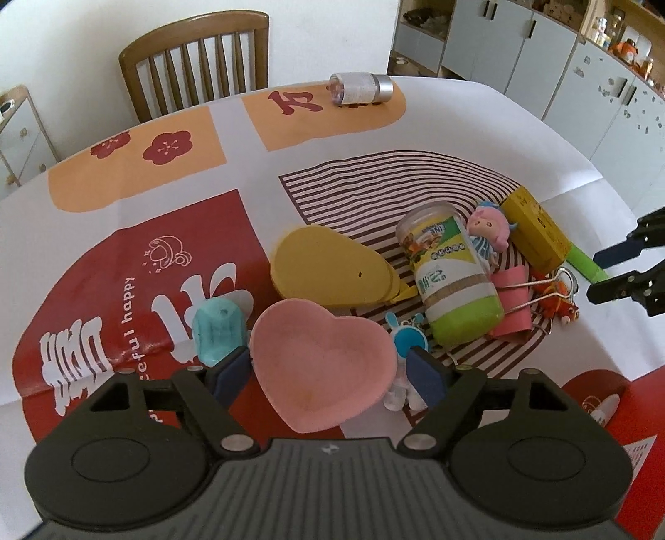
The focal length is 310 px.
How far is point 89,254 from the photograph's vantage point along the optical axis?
19.7cm

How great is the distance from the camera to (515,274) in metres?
0.193

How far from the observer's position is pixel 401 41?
2.215m

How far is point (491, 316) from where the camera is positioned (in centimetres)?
15.6

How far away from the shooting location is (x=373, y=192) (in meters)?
0.247

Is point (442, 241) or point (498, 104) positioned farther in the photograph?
point (498, 104)

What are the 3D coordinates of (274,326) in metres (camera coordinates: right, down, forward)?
(-0.028, 0.025, 0.156)

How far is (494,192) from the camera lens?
0.258 metres

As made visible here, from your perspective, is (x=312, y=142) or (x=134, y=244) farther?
(x=312, y=142)

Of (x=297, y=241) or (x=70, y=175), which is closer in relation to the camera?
(x=297, y=241)

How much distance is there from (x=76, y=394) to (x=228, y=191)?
0.633 feet

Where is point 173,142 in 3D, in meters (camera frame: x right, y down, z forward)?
(-0.163, -0.140, 0.274)

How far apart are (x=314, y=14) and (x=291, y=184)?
0.927m

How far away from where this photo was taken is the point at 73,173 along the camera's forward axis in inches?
9.61

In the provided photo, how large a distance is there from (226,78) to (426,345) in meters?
1.007

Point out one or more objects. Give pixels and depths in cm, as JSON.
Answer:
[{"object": "heart dish", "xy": [322, 366], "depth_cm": 15.3}, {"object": "jar", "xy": [451, 274], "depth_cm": 16.2}]

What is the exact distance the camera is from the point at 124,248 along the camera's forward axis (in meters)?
0.202

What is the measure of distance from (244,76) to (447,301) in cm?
100.5
